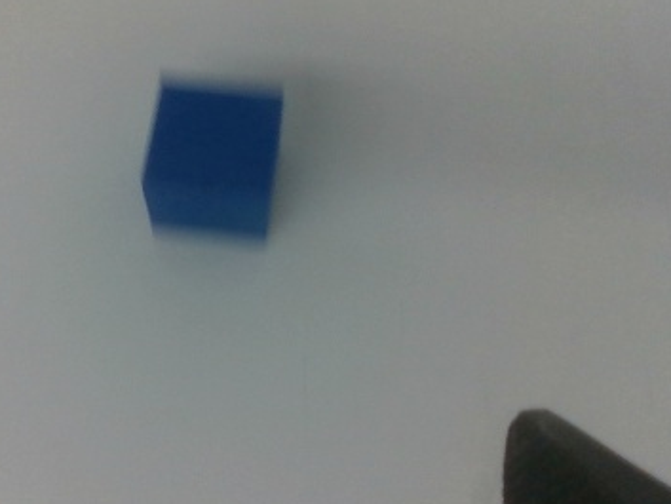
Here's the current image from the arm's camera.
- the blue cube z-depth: 32 cm
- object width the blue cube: 5 cm
